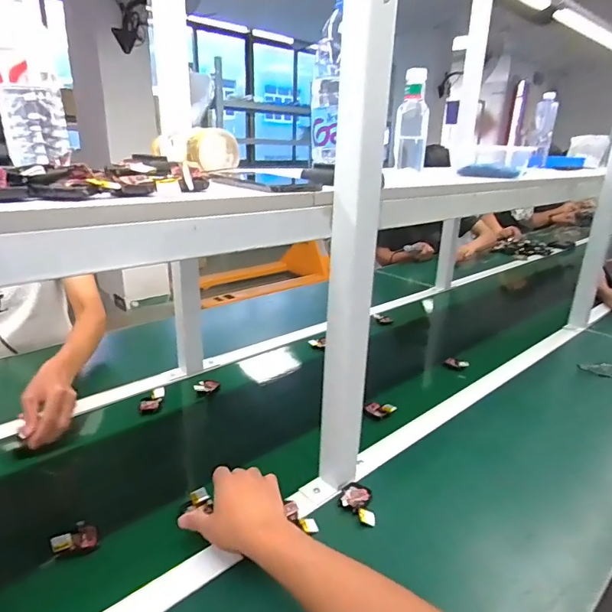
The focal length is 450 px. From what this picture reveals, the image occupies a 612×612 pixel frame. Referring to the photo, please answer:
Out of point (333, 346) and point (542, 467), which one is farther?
point (542, 467)

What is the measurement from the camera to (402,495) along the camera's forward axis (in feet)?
2.204

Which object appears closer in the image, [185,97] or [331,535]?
[331,535]

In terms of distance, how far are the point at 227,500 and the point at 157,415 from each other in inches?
14.14

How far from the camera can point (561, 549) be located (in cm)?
54.4

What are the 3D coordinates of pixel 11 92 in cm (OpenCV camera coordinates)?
(-35.5, -25.8, 53.9)

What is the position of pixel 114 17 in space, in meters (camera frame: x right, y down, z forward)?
(-0.941, -1.415, 2.200)

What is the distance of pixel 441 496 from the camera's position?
26.63 inches

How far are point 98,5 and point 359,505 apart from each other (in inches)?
103.26

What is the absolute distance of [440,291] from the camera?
1.418m

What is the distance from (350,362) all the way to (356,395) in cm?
5.4

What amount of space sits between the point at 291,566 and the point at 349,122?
45.6 centimetres

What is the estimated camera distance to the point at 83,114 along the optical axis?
2.447 meters

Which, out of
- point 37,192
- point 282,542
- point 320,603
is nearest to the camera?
point 37,192

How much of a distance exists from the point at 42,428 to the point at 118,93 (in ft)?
7.040

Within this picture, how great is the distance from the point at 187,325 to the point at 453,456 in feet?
1.804

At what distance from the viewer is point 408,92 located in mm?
889

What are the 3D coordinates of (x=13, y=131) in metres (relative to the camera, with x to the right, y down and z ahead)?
(-0.361, -0.215, 0.553)

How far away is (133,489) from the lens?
1246 mm

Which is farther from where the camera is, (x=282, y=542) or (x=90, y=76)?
(x=90, y=76)

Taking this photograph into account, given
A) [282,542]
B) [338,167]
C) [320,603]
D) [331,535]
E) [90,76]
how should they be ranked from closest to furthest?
[320,603] → [282,542] → [338,167] → [331,535] → [90,76]

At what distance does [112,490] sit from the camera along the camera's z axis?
121.8cm

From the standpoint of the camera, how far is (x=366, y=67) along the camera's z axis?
0.459m
